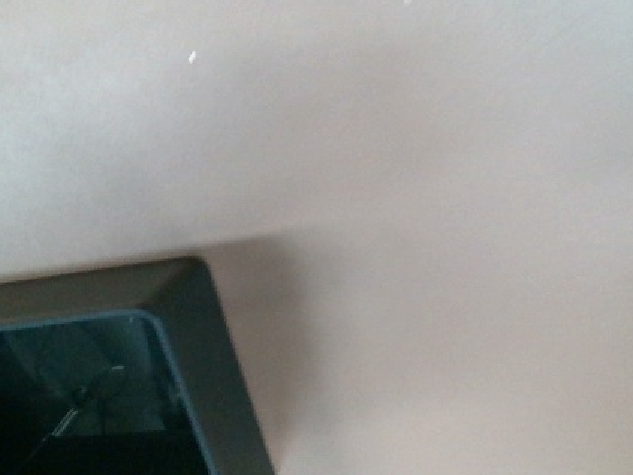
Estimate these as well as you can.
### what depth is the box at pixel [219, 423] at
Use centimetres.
36.4 centimetres, roughly.

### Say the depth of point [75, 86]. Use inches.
Roughly 15.7 inches.

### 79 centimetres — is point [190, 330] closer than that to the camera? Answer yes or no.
Yes

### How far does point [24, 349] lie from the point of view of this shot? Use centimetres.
44.9 centimetres, roughly.

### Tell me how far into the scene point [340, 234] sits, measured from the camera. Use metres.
The depth is 0.400 metres.

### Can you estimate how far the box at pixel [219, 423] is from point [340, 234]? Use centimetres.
14.8 centimetres

